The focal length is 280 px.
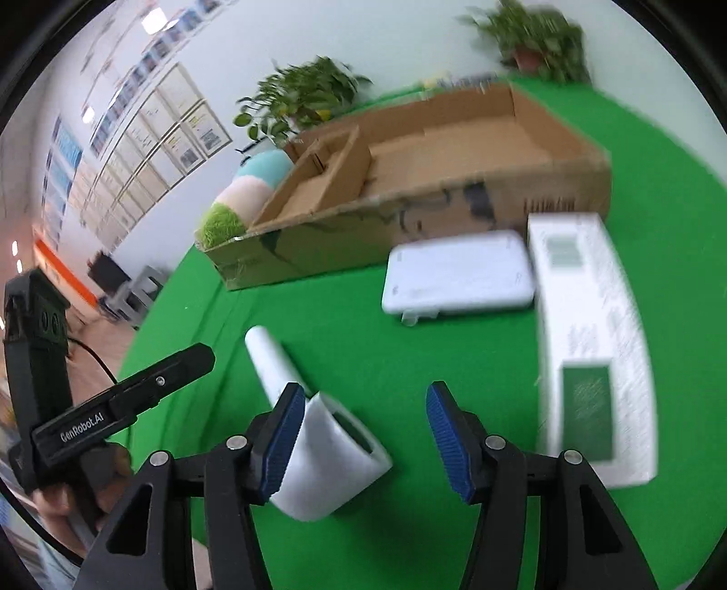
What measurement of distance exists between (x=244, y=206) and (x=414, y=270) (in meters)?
0.20

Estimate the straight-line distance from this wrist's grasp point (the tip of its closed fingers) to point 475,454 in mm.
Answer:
69

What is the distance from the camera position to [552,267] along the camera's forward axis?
14.1 cm

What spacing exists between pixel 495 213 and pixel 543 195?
0.134 feet

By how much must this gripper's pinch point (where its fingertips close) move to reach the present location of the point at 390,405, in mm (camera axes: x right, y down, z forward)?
(14, 21, 44)

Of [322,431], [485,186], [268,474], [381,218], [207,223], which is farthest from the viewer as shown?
[207,223]

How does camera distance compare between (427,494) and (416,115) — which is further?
(416,115)

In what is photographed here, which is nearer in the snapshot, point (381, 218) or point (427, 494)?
point (427, 494)

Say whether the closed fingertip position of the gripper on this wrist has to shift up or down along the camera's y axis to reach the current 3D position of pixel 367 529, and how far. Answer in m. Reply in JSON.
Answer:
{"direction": "down", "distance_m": 0.089}

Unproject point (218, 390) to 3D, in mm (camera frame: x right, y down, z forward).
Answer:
(-146, 73, 243)

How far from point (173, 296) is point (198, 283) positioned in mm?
93

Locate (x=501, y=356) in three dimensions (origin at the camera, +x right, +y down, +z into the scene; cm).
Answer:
(8.6, 2.5, 16.2)

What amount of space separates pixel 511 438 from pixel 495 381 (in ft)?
0.12

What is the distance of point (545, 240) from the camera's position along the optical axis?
0.15m

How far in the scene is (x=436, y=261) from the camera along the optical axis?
197mm

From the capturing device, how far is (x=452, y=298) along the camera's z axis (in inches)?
6.91

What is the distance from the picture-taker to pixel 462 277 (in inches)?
7.12

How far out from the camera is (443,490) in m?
0.13

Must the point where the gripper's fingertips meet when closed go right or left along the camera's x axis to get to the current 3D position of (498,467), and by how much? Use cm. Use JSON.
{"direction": "right", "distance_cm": 3.4}

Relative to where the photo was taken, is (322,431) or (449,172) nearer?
(322,431)

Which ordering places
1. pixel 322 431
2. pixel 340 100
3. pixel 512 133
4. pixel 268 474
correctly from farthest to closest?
pixel 340 100 → pixel 512 133 → pixel 322 431 → pixel 268 474

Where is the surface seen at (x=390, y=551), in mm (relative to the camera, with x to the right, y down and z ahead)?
(14, 134, 117)

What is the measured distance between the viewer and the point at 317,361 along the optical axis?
0.710ft

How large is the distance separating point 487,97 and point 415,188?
361 millimetres

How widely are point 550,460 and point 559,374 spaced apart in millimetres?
58

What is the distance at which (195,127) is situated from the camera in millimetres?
1101

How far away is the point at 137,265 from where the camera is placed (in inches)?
89.97
